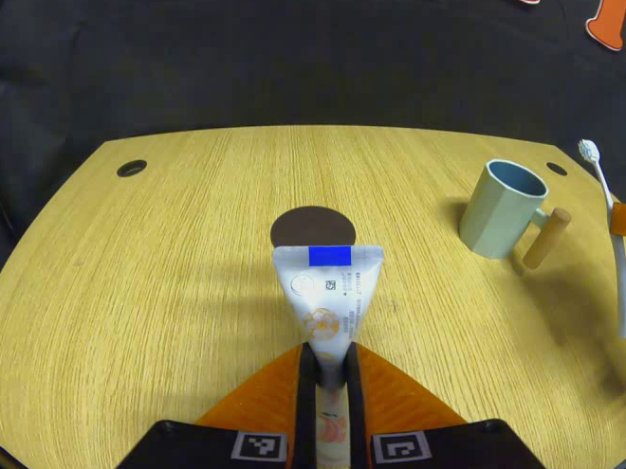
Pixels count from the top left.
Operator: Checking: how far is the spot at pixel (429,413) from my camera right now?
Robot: 80 mm
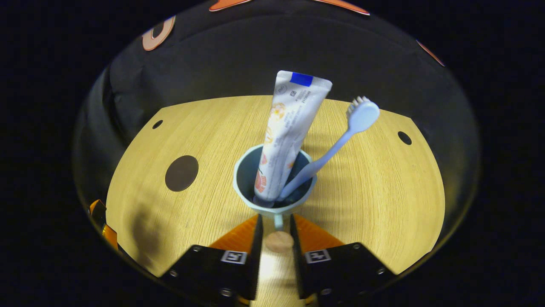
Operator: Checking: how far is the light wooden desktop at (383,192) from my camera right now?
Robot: 199 mm
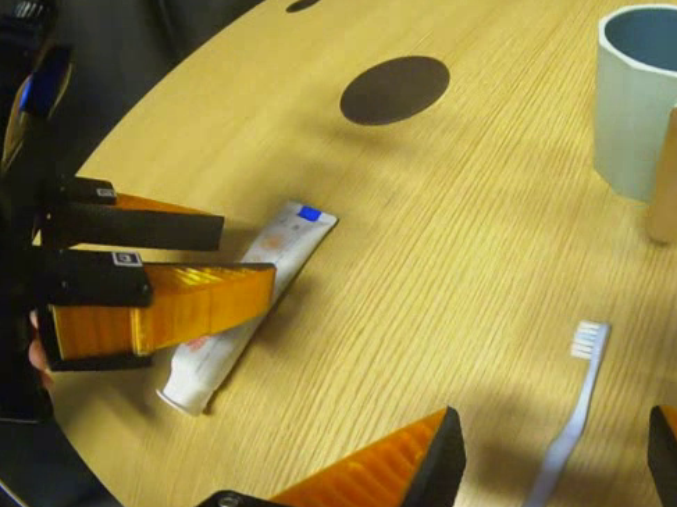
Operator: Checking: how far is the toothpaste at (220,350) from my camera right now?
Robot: 286 mm
